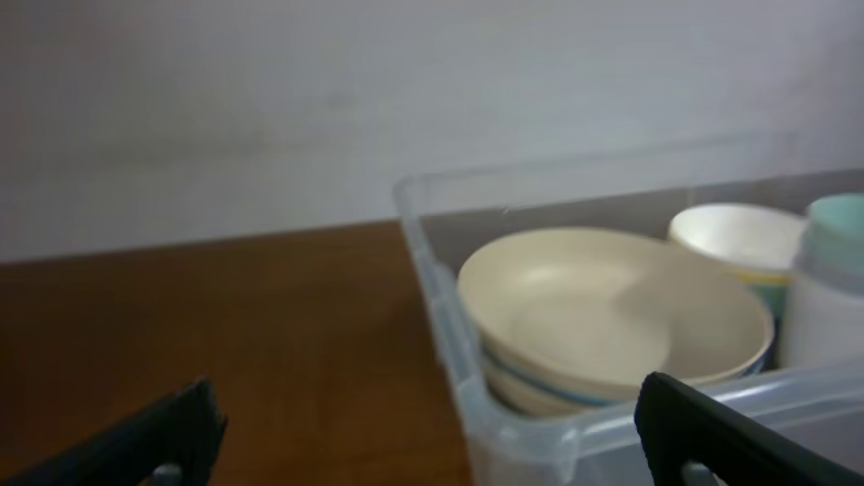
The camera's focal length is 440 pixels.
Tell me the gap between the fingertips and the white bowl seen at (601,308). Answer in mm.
307mm
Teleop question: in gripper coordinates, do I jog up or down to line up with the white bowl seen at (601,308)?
down
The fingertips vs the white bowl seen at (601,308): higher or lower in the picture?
lower
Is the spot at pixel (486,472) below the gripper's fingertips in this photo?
yes
